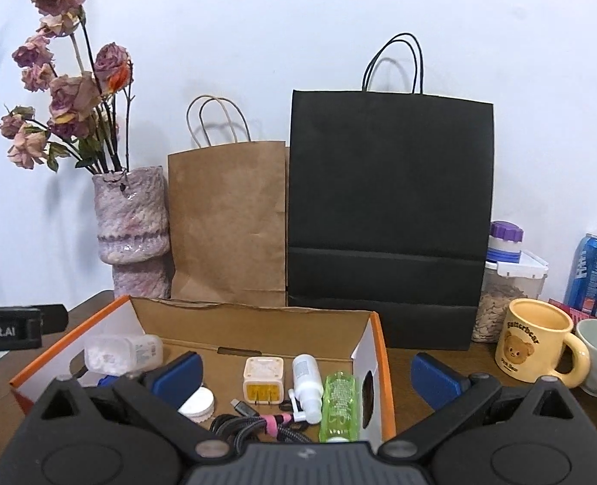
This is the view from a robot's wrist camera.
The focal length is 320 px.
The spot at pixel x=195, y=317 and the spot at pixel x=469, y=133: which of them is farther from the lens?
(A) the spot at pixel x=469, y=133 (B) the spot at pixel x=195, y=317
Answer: B
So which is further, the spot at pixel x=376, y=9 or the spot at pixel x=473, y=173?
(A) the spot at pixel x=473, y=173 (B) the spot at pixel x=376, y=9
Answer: B
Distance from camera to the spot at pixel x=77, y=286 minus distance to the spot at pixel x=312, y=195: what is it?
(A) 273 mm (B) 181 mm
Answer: A
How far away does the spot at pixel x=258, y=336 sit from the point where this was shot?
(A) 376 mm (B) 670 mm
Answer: A
